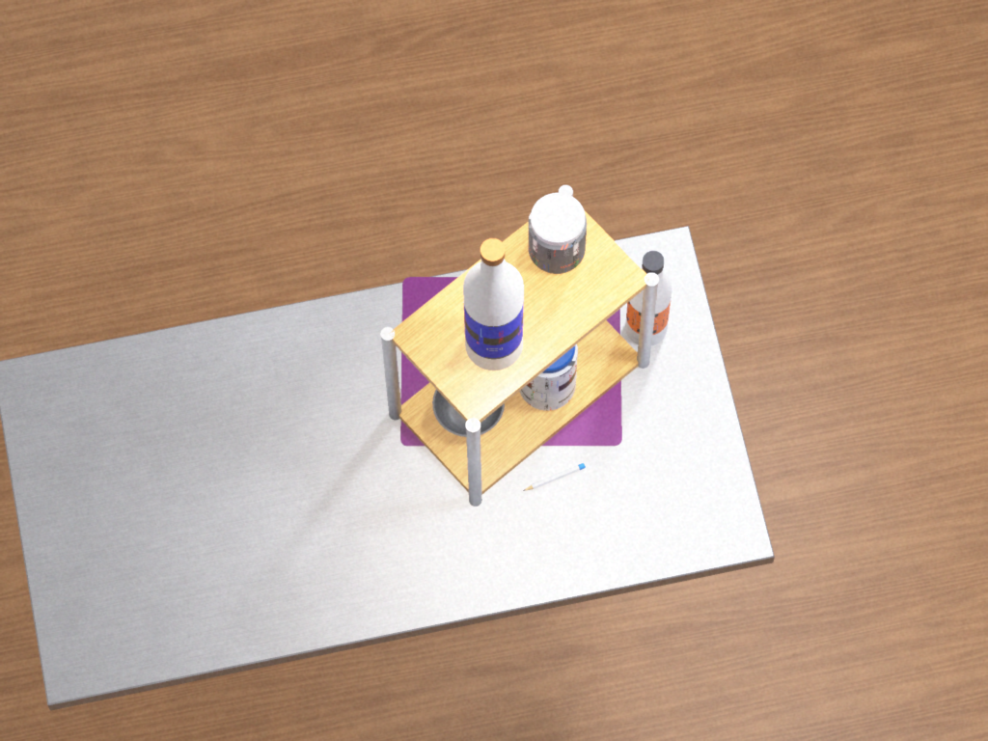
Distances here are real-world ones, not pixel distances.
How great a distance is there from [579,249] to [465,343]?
0.194 m

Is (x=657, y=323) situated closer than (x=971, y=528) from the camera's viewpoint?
Yes

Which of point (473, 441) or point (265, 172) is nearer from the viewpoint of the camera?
point (473, 441)

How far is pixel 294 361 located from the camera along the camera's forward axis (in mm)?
4361

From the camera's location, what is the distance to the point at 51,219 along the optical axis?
542.4cm

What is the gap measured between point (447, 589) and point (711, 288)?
1296 millimetres

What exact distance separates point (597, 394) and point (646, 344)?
10.8cm

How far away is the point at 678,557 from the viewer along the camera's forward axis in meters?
4.248

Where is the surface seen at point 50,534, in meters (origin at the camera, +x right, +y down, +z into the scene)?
(-0.613, 0.226, 4.265)

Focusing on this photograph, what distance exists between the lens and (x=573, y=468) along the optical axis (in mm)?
4289

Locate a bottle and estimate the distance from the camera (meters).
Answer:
(493,310), 3.861 meters

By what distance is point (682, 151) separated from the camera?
17.935 ft

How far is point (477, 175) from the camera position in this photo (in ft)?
17.886

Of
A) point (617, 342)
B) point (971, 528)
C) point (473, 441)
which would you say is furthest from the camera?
point (971, 528)

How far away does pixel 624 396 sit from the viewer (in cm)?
433.8

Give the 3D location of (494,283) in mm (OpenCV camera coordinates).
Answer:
(1, -108, 3829)

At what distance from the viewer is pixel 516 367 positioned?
4.041 m

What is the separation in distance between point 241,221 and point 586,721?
3.561 ft
